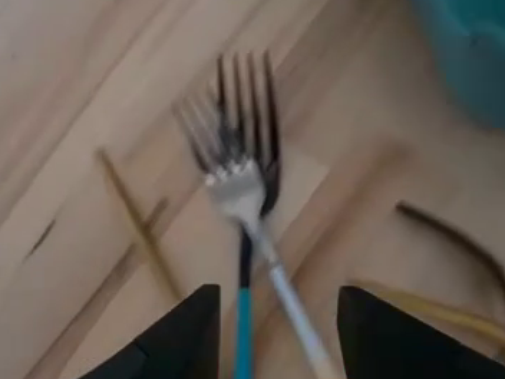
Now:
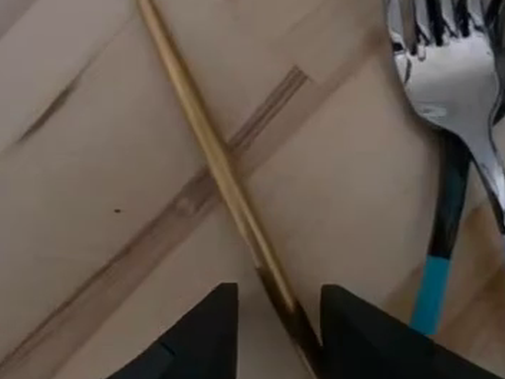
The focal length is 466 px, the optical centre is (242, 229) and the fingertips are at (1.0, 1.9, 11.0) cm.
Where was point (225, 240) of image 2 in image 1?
[145, 286]
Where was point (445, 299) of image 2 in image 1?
[251, 315]
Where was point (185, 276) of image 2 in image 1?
[122, 313]
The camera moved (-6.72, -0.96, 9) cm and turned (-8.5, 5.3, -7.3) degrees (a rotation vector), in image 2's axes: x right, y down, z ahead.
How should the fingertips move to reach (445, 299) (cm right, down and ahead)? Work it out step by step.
Same point in image 1: (251, 315)
Lens distortion: small
Corrected for the turn = (251, 315) rotated by (8.5, -5.3, 7.3) degrees = (202, 243)
Shift in x = 202 − 445 = -243 px
Pixels from centre = 202 − 242 = -40 px
Depth = (focal length × move right − pixels from centre × move ahead) / shift = (466 × (-6.72) − (-40) × 9) / (-243) = (-3131.52 − (-360)) / (-243) = -2771.52 / (-243) = 11.4 cm
Right of the camera = (x − centre x) × depth / focal length = (445 − 242) × 11.4 / 466 = 5.0 cm
Down from the camera = (y − centre y) × depth / focal length = (299 − 229) × 11.4 / 466 = 1.7 cm
Offset = (right, down, depth) − fingertips = (5.0, 1.7, 11.4) − (1.0, 1.9, 11.0) = (4.0, -0.2, 0.4) cm
Would closing now pinch that exact spot? maybe
